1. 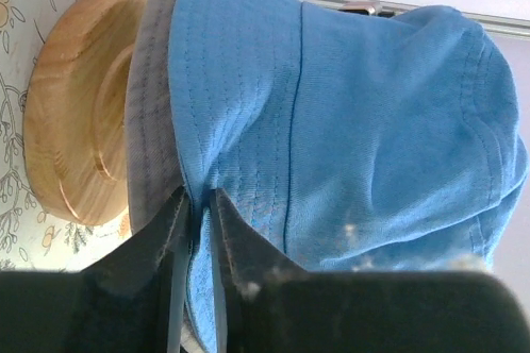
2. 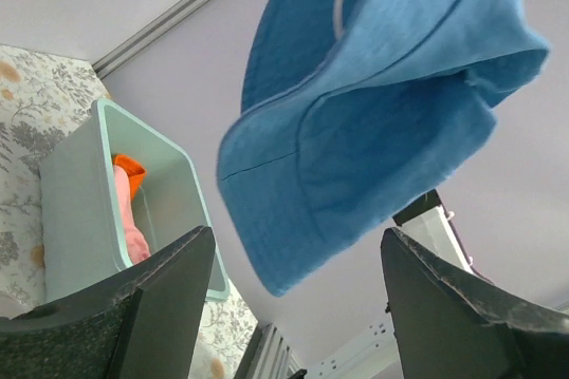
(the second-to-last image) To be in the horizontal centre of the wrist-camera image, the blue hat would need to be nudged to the left.
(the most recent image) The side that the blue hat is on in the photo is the right.
